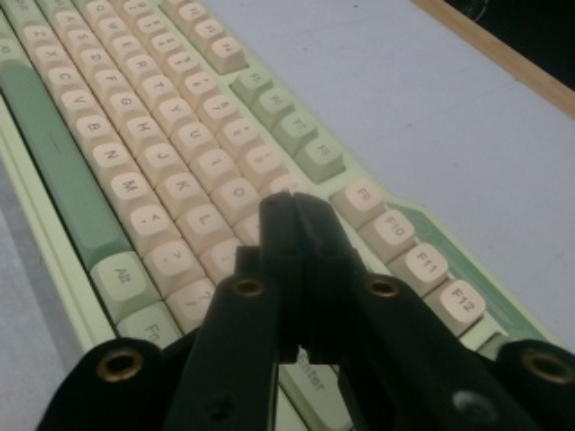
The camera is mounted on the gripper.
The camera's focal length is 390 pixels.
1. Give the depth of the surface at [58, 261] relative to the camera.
0.138 metres
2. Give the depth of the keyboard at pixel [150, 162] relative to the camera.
0.163 metres
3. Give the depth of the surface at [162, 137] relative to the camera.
0.175 metres
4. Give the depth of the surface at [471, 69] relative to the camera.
0.348 metres
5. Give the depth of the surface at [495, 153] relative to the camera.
0.283 metres
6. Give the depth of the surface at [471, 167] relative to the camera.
0.266 metres
